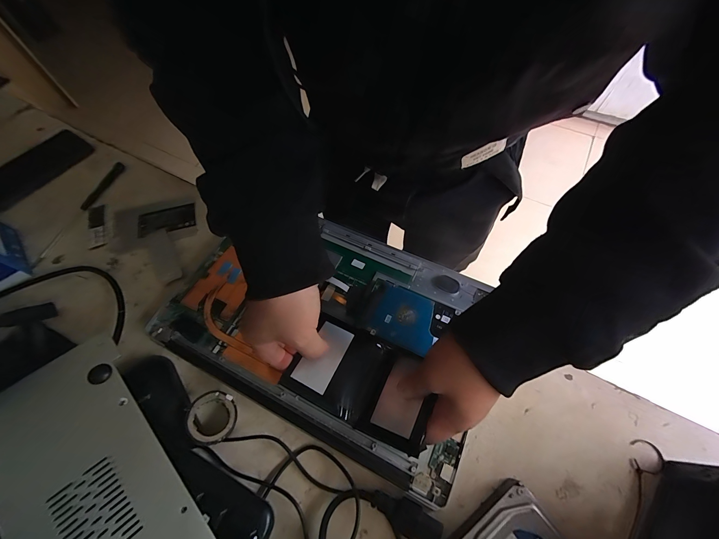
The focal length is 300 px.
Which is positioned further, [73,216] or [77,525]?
[73,216]

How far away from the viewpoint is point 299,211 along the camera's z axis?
0.241 metres

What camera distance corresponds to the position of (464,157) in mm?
345

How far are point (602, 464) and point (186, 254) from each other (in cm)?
51.7

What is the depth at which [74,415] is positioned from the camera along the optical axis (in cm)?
24.7

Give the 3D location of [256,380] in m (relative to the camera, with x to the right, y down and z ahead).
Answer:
(-0.109, 0.116, 0.319)

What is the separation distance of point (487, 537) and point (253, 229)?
0.305 metres

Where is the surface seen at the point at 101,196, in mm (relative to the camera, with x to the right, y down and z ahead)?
(-381, -108, 450)

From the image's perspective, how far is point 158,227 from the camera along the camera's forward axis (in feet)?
1.371

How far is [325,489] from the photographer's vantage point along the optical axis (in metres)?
0.282

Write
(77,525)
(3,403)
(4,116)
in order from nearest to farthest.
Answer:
1. (77,525)
2. (3,403)
3. (4,116)

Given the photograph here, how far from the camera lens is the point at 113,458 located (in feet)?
0.776

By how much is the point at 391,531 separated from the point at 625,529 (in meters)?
0.202

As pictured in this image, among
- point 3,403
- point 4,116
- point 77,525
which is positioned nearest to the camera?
point 77,525

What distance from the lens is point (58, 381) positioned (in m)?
0.257

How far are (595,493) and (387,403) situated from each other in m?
0.204

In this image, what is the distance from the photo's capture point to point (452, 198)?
0.471 m

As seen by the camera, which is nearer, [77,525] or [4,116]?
[77,525]

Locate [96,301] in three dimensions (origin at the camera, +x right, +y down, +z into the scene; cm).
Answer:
(-32.0, 3.8, 37.0)

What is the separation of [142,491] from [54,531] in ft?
0.171

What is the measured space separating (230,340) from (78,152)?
17.28 inches

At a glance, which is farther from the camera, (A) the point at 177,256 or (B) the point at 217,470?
(A) the point at 177,256

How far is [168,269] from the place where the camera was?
39.4cm
